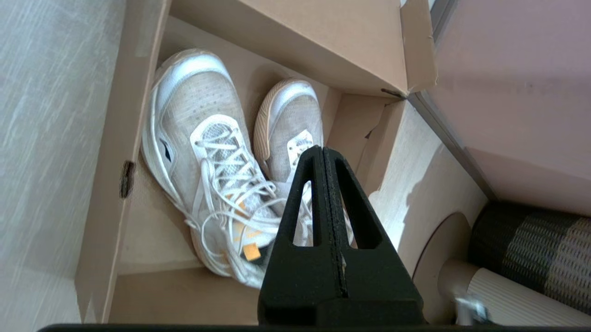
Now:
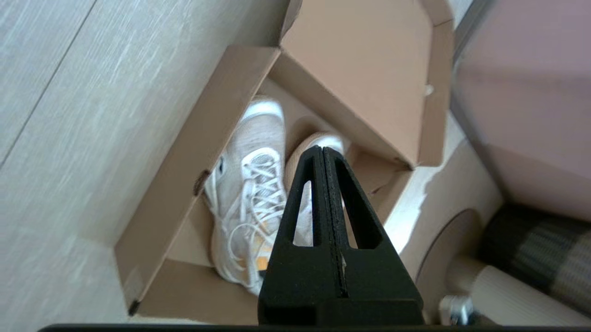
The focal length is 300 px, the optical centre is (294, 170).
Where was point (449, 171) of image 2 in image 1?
[430, 179]
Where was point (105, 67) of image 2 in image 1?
out of view
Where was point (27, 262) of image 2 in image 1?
out of view
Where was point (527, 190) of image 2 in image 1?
[510, 188]
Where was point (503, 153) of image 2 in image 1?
[482, 155]
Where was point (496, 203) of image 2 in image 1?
[481, 203]
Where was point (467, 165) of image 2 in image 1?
[447, 170]
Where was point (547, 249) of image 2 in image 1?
[536, 245]
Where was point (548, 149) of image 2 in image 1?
[528, 149]
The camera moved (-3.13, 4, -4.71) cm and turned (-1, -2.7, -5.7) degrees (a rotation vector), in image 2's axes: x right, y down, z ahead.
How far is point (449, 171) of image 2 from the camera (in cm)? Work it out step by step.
Match in image 1: (430, 179)
Lens distortion: small
Without the rotation = (430, 179) rotated by (1, 2.7, 5.7) degrees = (446, 188)
Disparity in y = 188 - 171 = 17 px
Pixels from centre = 188 - 170 = 18 px
Depth = (focal length * move down - pixels from centre * move ahead) / disparity = (300 * 4 - 18 * (-4.71)) / 17 = (1200 - (-84.78)) / 17 = 1284.78 / 17 = 75.6 cm
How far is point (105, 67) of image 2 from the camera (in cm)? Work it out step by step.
Match in image 1: out of view, so can't triangulate
Depth by eye: about 29.7 cm
